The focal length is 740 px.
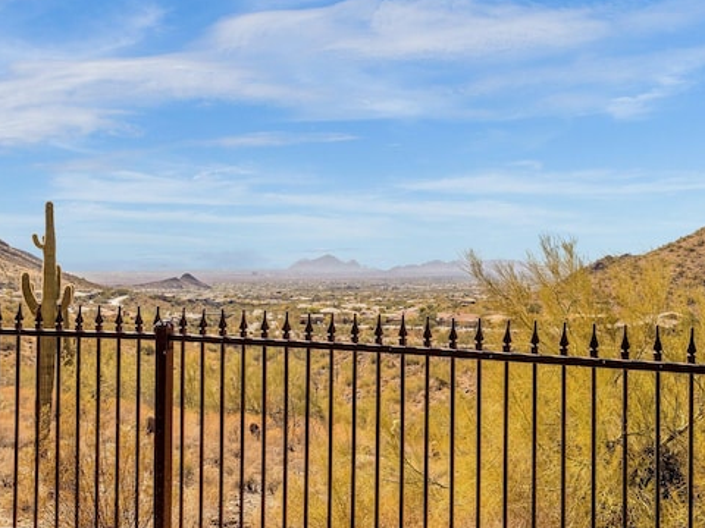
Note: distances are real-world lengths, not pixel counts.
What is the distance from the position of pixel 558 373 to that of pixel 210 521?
495 centimetres

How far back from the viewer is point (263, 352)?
4.83 m

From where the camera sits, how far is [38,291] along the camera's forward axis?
50.4 ft

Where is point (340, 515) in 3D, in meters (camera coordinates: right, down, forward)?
(-0.14, 2.91, 8.64)

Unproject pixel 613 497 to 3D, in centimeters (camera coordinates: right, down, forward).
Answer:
(255, 229, 725)

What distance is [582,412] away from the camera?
24.9ft

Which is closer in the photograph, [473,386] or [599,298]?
[599,298]

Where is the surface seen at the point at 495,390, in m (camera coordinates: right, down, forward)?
(1.59, 1.41, 8.21)

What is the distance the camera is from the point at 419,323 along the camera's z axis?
25.2 meters

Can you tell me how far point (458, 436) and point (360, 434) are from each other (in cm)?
378

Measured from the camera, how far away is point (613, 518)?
7.40 m

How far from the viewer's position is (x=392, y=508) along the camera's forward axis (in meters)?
9.09

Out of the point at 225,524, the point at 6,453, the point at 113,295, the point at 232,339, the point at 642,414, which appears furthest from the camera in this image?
the point at 113,295

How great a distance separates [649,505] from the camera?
7.11m

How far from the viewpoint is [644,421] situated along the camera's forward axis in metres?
7.57

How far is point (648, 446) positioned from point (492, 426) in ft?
5.25

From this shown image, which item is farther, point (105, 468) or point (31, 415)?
point (31, 415)

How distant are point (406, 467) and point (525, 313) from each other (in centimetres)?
234

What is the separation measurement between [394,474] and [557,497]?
77.9 inches

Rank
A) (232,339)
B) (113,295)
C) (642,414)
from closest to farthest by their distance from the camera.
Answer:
(232,339) → (642,414) → (113,295)

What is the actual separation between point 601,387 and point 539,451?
3.06ft

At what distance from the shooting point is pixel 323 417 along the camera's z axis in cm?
1434

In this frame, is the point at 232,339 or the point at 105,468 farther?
the point at 105,468
